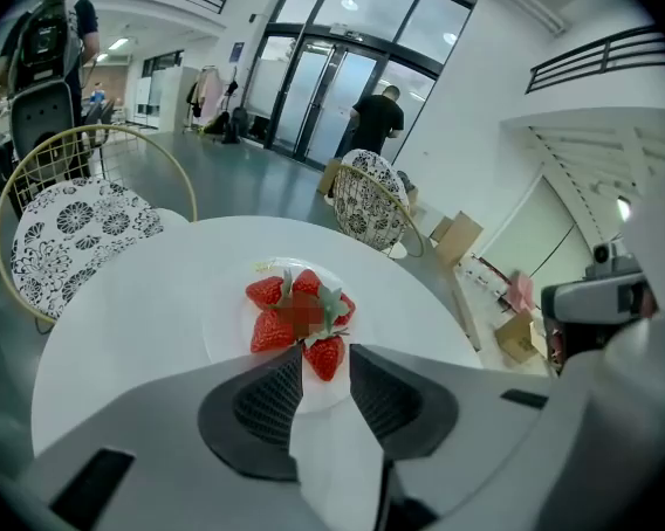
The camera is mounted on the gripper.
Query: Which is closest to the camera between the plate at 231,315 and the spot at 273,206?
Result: the plate at 231,315
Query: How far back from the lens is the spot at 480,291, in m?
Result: about 2.977 m
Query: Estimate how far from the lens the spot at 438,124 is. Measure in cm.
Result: about 212.5 cm
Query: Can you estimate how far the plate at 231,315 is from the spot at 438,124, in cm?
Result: about 351.6 cm
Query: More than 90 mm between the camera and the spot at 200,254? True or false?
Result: true
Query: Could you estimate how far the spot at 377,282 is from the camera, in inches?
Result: about 10.2 in
